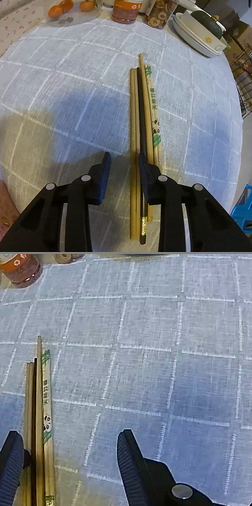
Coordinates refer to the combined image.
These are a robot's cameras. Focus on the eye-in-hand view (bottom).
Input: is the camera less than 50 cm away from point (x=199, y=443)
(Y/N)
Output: Y
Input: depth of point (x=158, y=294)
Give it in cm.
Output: 33.4 cm
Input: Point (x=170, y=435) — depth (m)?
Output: 0.266 m
